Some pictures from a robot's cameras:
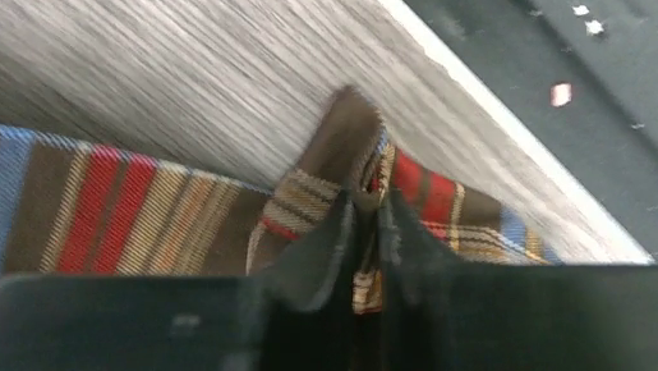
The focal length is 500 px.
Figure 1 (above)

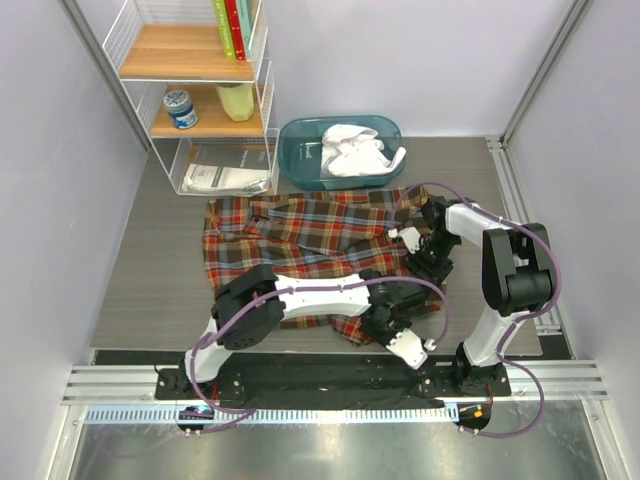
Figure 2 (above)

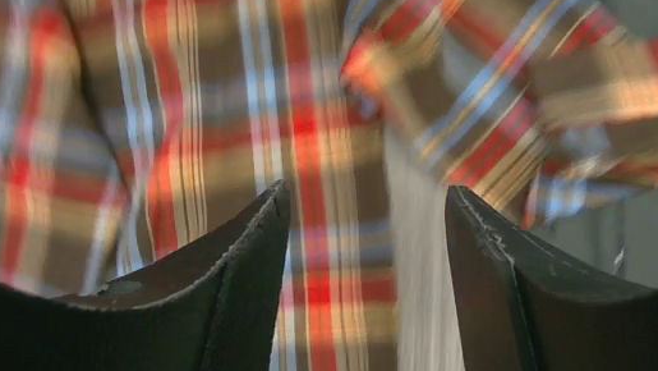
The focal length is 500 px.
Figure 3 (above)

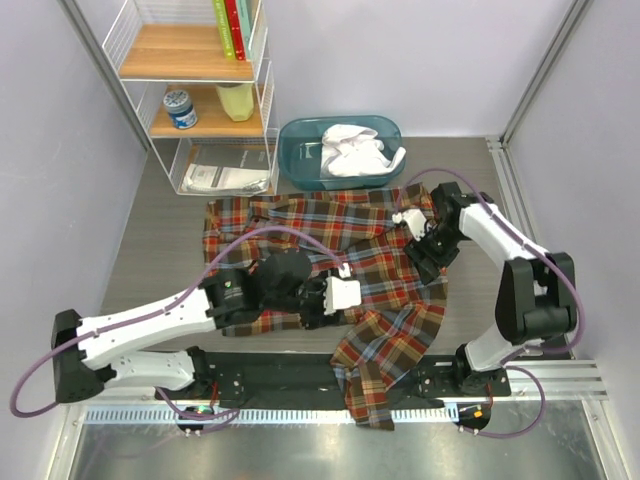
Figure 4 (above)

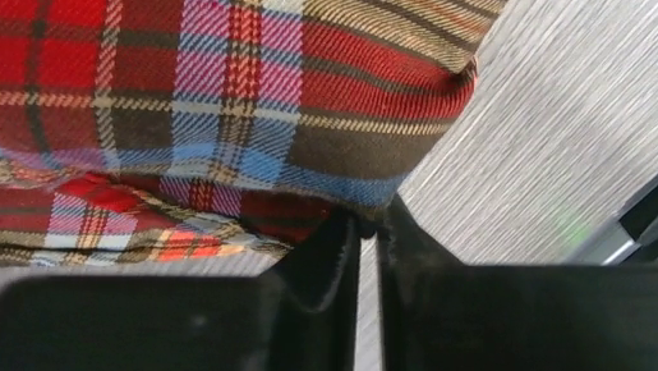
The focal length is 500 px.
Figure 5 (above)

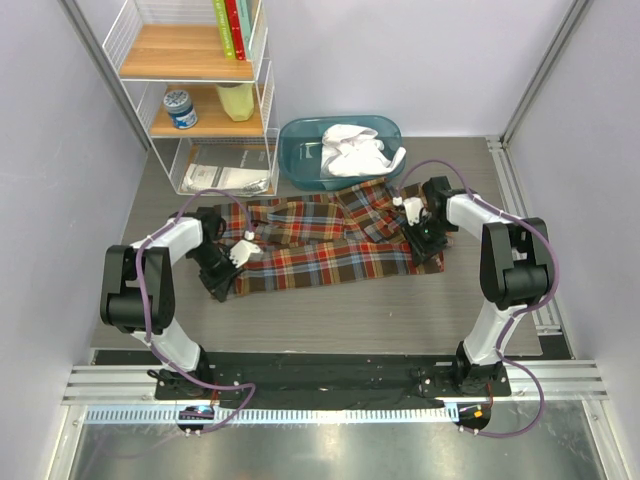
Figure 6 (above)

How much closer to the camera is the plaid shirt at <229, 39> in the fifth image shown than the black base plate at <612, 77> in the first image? 3.4 cm
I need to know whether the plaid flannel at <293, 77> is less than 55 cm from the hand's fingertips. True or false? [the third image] True
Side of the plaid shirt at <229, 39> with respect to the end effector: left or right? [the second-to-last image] Left
